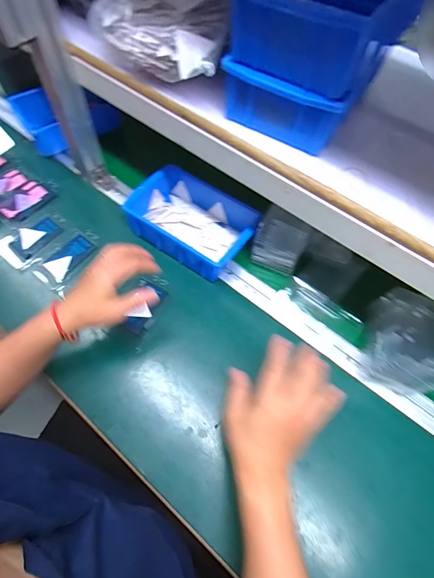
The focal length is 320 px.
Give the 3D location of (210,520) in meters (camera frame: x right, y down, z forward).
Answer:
(-0.009, 0.291, 0.396)

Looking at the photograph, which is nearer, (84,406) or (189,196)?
(84,406)

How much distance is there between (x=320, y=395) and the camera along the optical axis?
377 mm

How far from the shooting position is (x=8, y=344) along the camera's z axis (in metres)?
0.378

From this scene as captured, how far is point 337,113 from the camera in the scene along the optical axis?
32.0 cm

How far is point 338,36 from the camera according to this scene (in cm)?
27.3

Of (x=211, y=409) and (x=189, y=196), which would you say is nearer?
(x=211, y=409)

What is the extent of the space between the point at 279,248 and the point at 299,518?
0.374m

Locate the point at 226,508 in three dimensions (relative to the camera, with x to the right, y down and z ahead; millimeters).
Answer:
(11, 278, 400)

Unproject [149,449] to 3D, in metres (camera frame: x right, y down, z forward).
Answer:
(-0.092, 0.218, 0.422)

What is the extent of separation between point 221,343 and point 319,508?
0.246m

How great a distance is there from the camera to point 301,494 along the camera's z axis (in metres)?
0.415

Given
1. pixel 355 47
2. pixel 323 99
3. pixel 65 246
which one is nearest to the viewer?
pixel 355 47

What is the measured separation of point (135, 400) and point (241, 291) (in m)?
0.245

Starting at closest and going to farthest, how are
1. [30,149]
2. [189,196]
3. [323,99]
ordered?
[323,99] → [189,196] → [30,149]

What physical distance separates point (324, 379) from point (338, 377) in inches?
4.75

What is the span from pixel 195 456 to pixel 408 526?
0.277m

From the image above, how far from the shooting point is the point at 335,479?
0.431m

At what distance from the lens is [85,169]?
0.597 metres

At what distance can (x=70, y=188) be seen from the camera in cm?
62.2

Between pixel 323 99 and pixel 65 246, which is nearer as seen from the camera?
pixel 323 99

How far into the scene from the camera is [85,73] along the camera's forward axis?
0.484 meters

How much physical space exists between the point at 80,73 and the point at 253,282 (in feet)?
1.404
